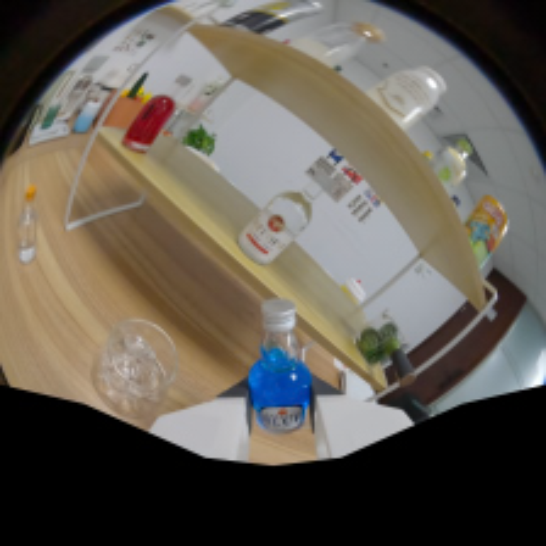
Does the camera see the spot at (162, 240) at a greater distance than the spot at (335, 193)? Return a boolean. Answer: false
Does the camera see the red bottle at (149, 123) at a greater distance than the green plant at (198, 140)? Return a boolean. Answer: false
Does the camera see the white labelled bottle at (279, 227) at a greater distance than the wooden shelf at (220, 196)? Return a boolean. Answer: false
Does the camera see the spot at (232, 252) at a greater distance than the spot at (405, 279)? Return a boolean. Answer: false
